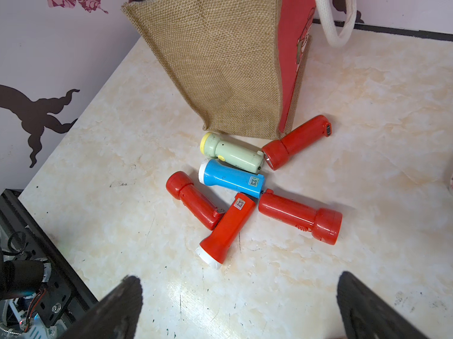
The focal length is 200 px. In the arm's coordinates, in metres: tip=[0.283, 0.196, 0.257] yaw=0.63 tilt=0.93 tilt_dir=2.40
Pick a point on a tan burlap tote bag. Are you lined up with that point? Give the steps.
Tan burlap tote bag: at (226, 67)
Where the gripper would land if lowered straight down: (281, 278)
Gap right in the picture ≈ -0.041 m
Gap up in the picture ≈ 0.241 m
Picture right, in the arm's axes = (cos(yaw), sin(yaw)) = (cos(0.63), sin(0.63)) = (0.808, 0.589)
Picture up, in the arm's axes = (-sin(yaw), cos(yaw)) = (-0.589, 0.808)
Move = gap right × picture right + gap up × picture up = -0.041 × (0.808, 0.589) + 0.241 × (-0.589, 0.808) = (-0.175, 0.171) m
Target = tip + move = (0.283, 0.196) + (-0.175, 0.171) = (0.108, 0.367) m
Distance to move = √((-0.175)² + 0.171²) = 0.245 m
Lined up (within 0.02 m)? 0.245 ≥ 0.02, so no
